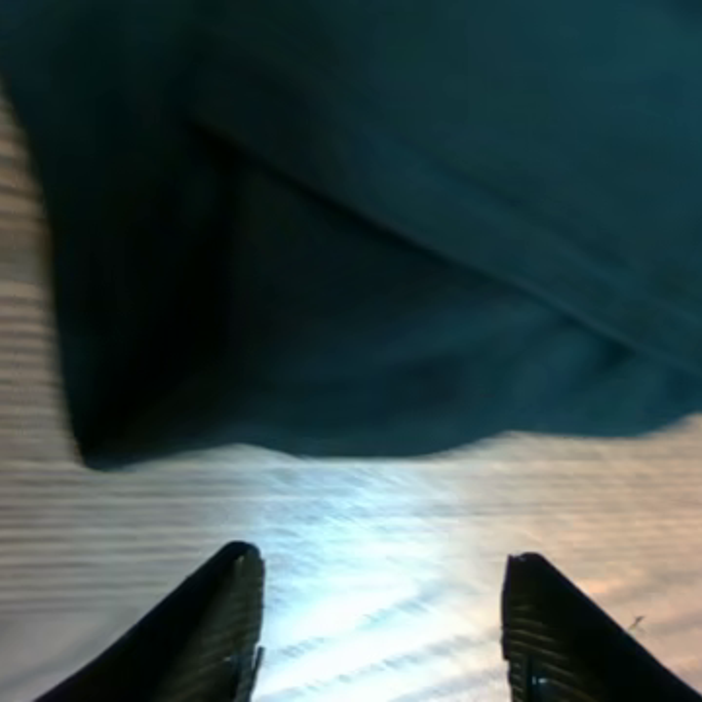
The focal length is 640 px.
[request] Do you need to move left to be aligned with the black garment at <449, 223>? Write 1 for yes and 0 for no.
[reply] 0
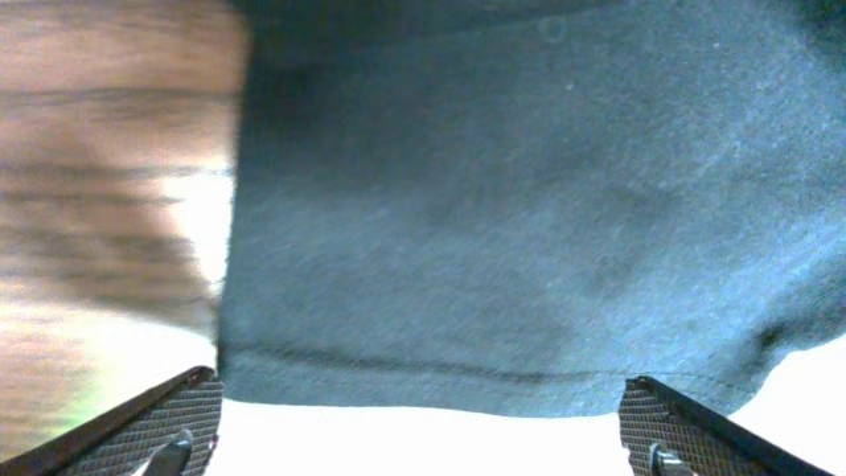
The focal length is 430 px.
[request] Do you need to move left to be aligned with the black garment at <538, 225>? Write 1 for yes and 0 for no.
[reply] 0
